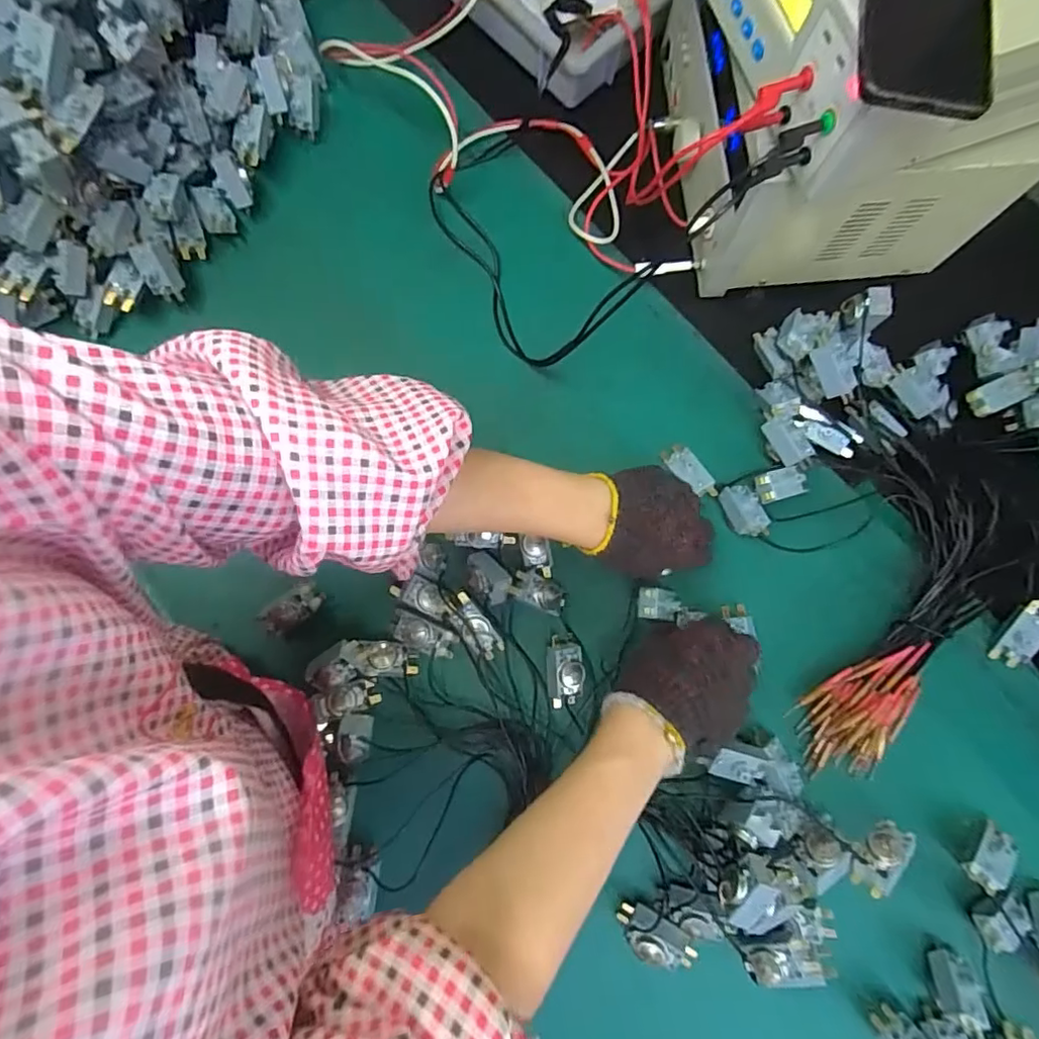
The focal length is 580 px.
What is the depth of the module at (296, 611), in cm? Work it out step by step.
Edges: (266, 628), (318, 589)
Actual size ≈ 6.0 cm
Apparent size = √((318 - 266)² + (628 - 589)²) = 65 px
Depth = focal length × actual size / apparent size = 580 × 6.0 / 65 = 53.5 cm
